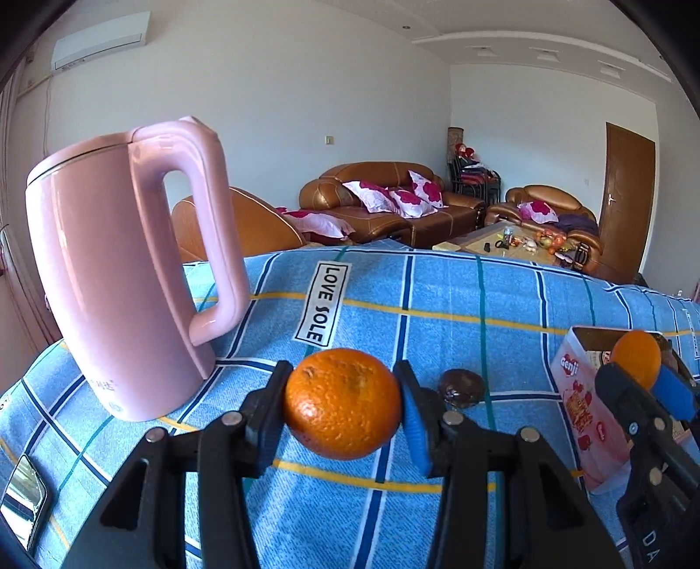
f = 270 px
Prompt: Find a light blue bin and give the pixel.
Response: Not in view

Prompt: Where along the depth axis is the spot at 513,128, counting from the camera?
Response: 2759 mm

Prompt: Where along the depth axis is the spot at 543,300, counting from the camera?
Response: 229 mm

